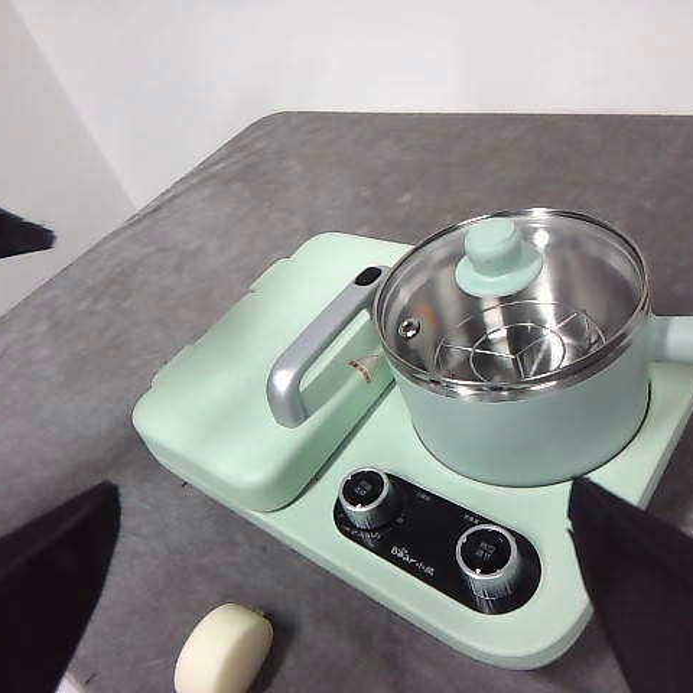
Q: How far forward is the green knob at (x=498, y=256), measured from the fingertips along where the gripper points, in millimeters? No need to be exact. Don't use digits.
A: two hundred thirty-one millimetres
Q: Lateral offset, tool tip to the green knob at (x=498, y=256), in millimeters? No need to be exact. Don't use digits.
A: right by eighty-one millimetres
